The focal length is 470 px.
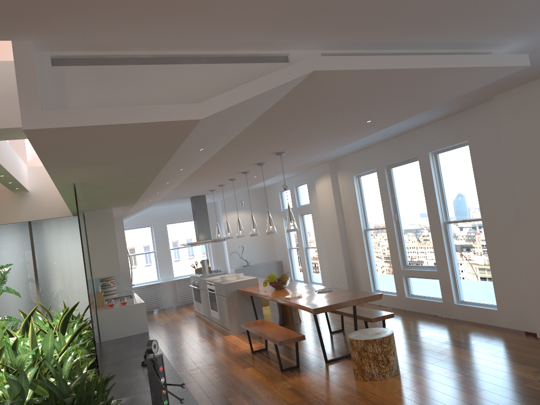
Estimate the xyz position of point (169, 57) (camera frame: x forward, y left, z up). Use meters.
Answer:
(2.70, 0.58, 0.84)

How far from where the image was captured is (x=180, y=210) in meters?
12.4

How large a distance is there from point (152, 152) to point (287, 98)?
1.03m

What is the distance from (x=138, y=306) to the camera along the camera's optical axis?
6.93 metres

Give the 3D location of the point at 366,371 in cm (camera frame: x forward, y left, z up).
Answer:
(459, -95, -166)

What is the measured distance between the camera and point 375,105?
4.00 meters

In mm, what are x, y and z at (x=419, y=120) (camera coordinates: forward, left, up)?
(6048, -1934, 1061)

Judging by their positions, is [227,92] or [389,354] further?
[389,354]

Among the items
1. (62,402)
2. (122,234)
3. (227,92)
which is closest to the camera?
(227,92)

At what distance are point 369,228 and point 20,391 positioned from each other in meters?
6.28

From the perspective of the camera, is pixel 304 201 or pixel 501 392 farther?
pixel 304 201

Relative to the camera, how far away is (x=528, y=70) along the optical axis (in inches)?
170

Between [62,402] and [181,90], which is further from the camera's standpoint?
[62,402]

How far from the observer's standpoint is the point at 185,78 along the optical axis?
8.80 feet

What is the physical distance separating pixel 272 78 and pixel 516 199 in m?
3.70

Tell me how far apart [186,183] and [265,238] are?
17.7ft

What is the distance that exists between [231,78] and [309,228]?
813 centimetres

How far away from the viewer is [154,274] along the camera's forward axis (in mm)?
12094

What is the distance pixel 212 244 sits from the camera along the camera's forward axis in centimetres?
1250

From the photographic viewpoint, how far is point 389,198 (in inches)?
297

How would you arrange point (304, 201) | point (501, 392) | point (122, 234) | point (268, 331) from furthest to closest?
point (304, 201), point (122, 234), point (268, 331), point (501, 392)

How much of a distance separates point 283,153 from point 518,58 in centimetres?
288

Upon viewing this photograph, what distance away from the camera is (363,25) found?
2.72 meters
